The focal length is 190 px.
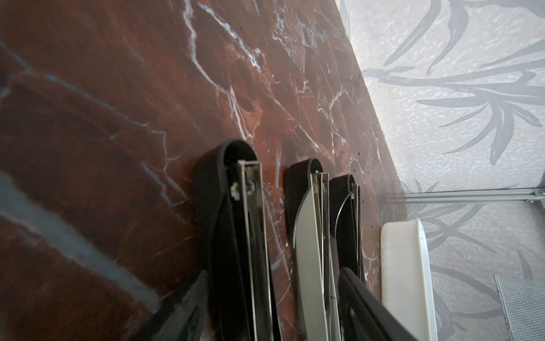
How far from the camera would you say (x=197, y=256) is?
98 mm

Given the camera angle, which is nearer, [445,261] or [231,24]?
[231,24]

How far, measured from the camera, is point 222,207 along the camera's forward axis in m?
0.084

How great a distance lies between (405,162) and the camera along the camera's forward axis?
0.677 metres

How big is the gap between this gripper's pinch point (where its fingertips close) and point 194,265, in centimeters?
3.9

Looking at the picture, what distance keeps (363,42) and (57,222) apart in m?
0.517

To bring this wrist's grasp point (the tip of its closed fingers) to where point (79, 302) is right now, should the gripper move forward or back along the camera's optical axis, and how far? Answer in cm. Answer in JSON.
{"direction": "back", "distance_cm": 2.9}

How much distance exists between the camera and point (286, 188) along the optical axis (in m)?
0.158

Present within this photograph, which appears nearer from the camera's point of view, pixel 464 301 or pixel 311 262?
pixel 311 262

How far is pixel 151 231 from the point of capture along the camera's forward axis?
0.083 meters

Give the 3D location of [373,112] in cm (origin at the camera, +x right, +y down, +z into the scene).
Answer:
(24.8, -12.9, 46.7)

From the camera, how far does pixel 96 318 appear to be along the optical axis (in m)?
0.068

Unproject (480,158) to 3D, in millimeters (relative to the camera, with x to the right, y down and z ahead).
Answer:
(640, -31, 585)

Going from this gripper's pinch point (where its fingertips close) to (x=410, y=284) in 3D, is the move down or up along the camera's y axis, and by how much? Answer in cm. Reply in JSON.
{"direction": "down", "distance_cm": 12.6}

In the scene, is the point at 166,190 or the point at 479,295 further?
the point at 479,295

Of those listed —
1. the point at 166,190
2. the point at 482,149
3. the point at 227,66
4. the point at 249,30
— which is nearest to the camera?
the point at 166,190

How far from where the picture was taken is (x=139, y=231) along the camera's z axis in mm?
80

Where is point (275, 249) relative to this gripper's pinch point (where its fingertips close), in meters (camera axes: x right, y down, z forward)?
(0.003, 0.005, 0.049)

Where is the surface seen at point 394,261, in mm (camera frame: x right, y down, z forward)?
(221, 154, 345)

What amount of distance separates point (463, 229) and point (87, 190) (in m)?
0.995

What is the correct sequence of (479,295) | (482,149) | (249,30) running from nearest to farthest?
(249,30) < (482,149) < (479,295)

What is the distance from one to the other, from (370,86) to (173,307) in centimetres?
55.9

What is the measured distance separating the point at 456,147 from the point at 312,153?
626mm

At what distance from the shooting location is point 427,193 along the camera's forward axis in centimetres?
78.0

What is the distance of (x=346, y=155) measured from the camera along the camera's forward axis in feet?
0.951

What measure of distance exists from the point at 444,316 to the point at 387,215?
45.9 centimetres

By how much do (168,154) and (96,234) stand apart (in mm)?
39
